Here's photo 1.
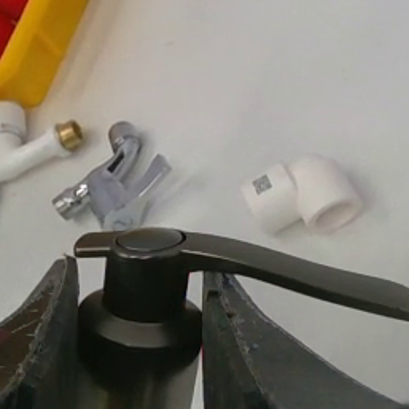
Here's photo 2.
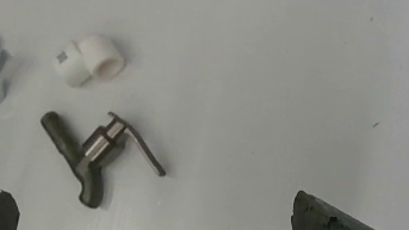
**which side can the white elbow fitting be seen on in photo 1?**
right

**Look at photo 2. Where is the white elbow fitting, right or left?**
left

